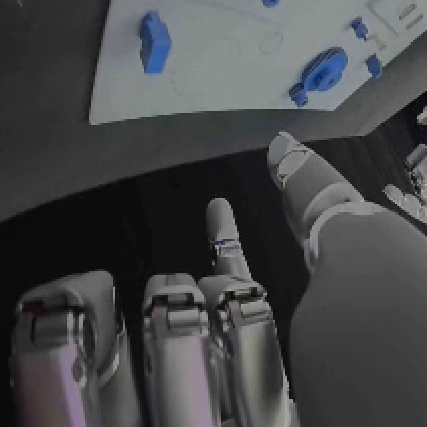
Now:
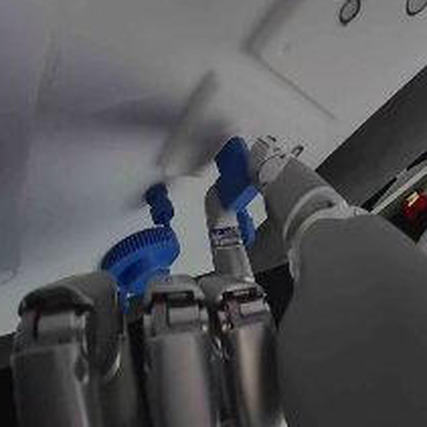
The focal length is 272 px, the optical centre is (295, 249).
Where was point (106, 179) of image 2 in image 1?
[350, 3]
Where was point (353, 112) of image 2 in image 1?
out of view
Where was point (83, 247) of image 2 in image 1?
[311, 45]
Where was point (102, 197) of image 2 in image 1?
[341, 13]
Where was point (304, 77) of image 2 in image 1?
out of view
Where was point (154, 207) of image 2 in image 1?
[359, 28]
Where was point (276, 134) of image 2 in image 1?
[416, 5]
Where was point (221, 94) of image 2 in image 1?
out of view
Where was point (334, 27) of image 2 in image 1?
out of view
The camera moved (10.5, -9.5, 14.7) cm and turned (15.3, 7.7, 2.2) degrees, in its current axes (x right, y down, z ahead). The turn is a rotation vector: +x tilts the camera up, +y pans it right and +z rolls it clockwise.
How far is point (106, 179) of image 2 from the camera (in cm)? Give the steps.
Match in image 1: (350, 3)
Lens distortion: too large to triangulate
Depth ≈ 11.0 cm
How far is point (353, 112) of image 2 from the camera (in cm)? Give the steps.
Match in image 1: out of view, so can't triangulate
Depth ≈ 20.4 cm
